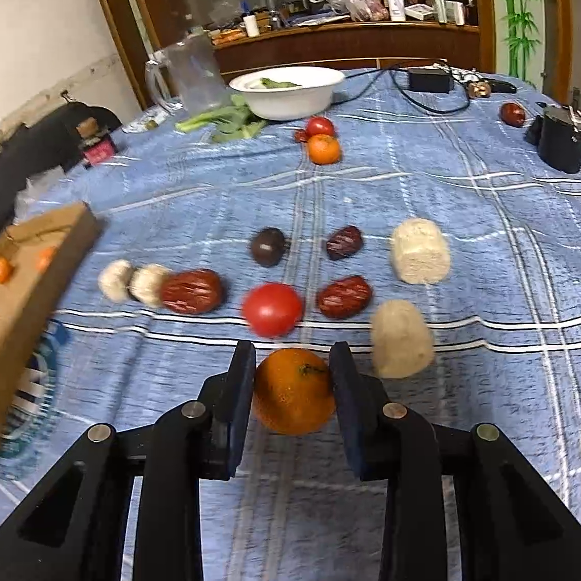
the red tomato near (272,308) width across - 3.0 centimeters
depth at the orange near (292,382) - 10.6 centimeters
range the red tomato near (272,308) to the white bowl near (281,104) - 29.1 centimeters
